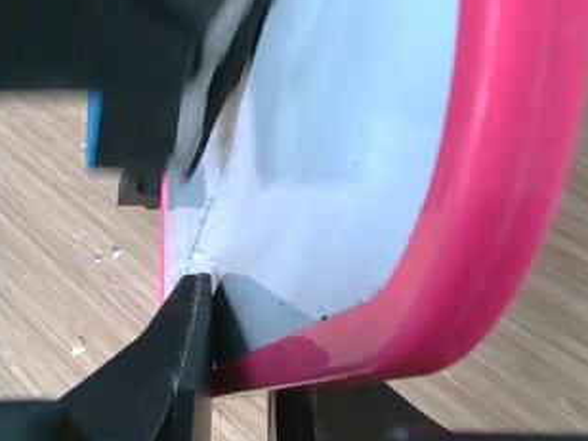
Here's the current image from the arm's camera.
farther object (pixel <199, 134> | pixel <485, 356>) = pixel <485, 356>
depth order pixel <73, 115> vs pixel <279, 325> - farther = pixel <73, 115>
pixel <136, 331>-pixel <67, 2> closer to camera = pixel <67, 2>
